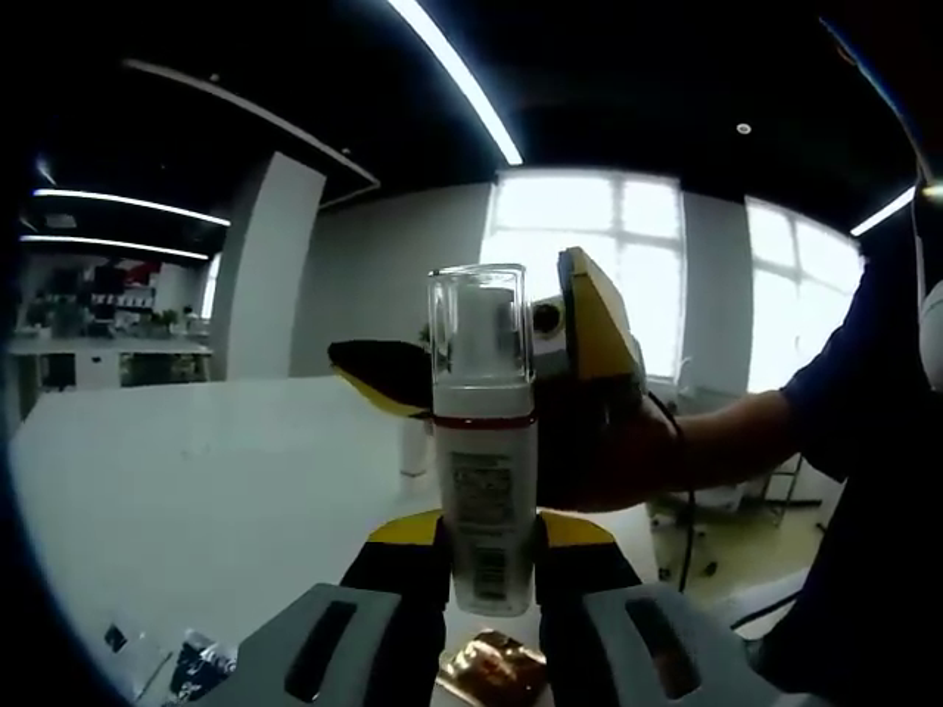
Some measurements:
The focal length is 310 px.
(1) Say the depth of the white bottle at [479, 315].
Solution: 8.0 cm
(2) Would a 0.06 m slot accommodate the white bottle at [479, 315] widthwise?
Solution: yes
